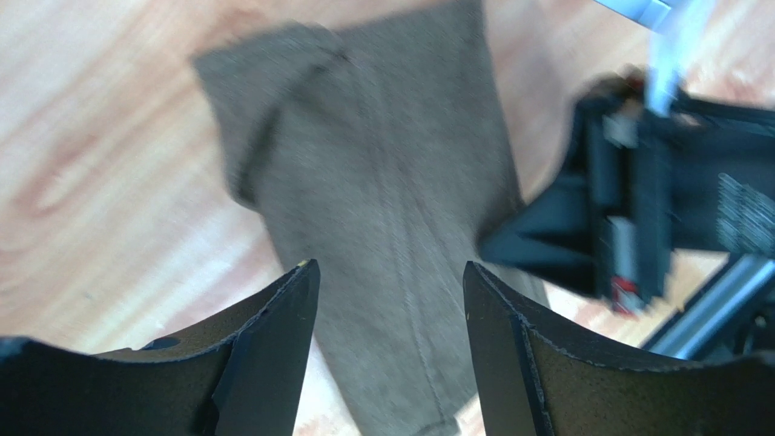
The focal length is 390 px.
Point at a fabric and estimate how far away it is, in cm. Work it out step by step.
Position in the image: (364, 138)
Edge pixels: (276, 248), (519, 198)
Span in the image = √((519 − 276)² + (248 − 198)²) = 248 px
Physical span ≈ 15.8 cm
Depth = focal length × physical span ÷ span in the image = 390 × 15.8 ÷ 248 = 24.8 cm
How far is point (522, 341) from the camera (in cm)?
8.5
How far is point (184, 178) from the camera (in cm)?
20.7
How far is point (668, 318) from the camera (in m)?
0.324
